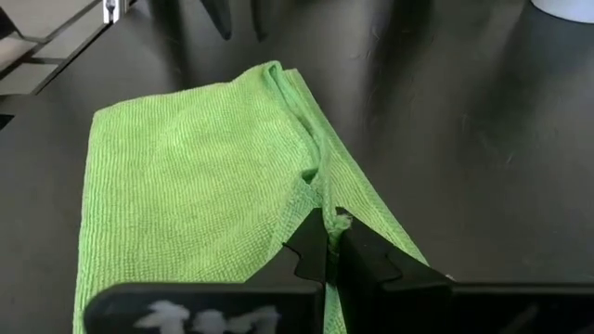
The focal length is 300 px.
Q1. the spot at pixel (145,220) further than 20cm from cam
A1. No

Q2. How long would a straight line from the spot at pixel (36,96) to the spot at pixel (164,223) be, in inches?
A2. 7.7in

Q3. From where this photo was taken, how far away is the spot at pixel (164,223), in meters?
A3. 0.153m

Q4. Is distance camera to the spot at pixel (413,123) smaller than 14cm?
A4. No

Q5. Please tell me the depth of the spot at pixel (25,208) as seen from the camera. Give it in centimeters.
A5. 18.0cm

